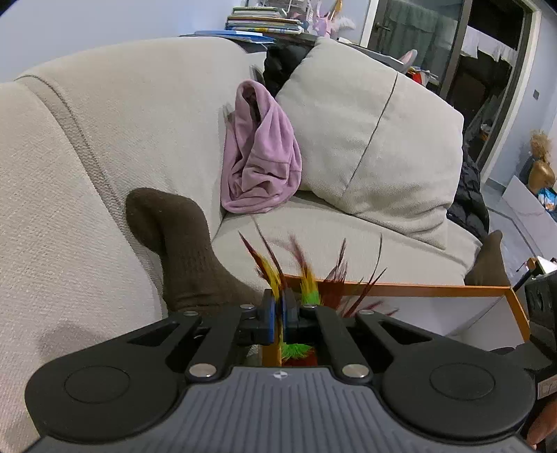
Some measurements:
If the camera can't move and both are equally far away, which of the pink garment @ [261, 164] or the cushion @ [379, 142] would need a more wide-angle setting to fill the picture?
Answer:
the cushion
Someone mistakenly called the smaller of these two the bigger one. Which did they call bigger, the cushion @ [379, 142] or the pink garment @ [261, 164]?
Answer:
the pink garment
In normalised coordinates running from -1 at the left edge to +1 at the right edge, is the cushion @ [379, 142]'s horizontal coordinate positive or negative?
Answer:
positive
